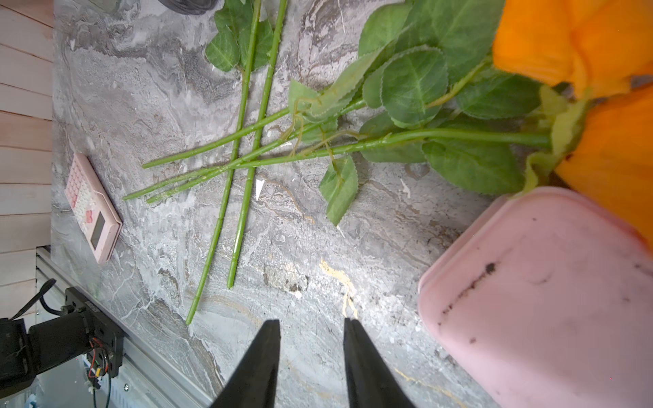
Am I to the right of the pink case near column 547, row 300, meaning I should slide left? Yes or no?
no
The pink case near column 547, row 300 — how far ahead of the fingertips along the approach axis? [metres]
0.010 m
